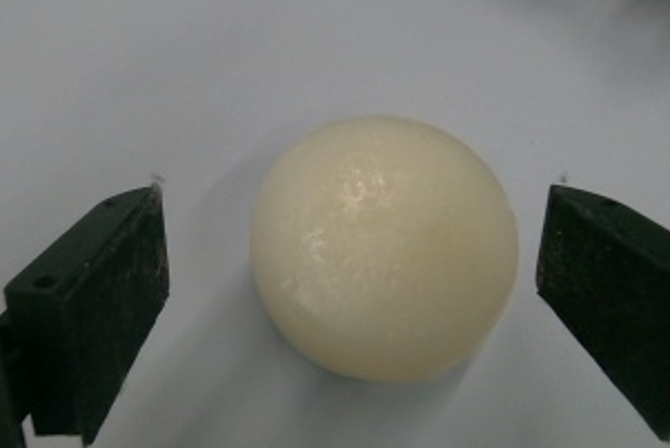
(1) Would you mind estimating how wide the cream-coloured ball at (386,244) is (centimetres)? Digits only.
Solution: 6.1
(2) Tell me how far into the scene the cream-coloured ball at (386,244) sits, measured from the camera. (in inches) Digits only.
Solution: 4.4
